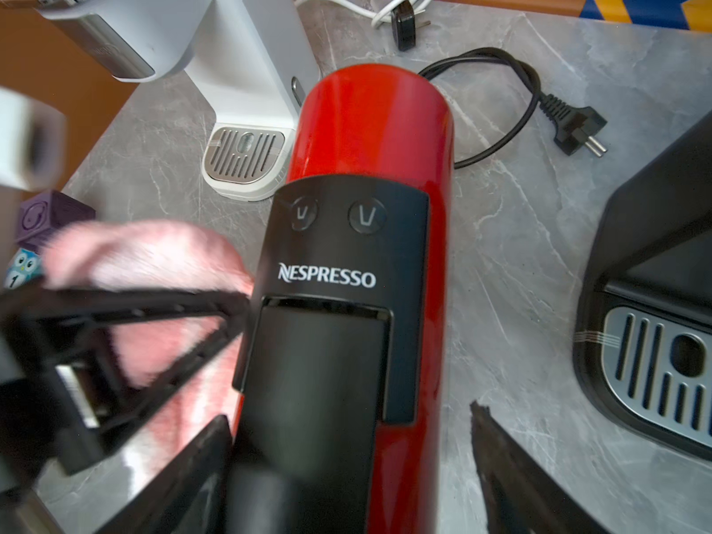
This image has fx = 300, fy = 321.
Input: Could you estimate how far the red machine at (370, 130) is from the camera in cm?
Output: 11.8 centimeters
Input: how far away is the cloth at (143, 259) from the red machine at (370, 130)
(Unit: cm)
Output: 10.9 centimeters
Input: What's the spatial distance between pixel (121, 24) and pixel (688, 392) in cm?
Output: 44.2 centimeters
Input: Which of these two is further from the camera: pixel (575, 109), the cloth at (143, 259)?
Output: pixel (575, 109)
